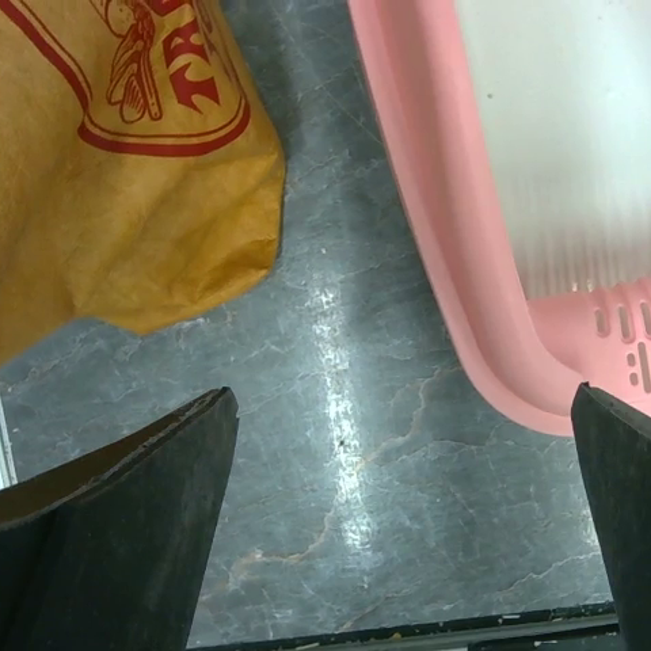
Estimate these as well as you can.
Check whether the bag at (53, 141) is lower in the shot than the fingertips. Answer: No
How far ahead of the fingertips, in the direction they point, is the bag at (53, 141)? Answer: 3.2 in
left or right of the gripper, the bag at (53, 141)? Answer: Left
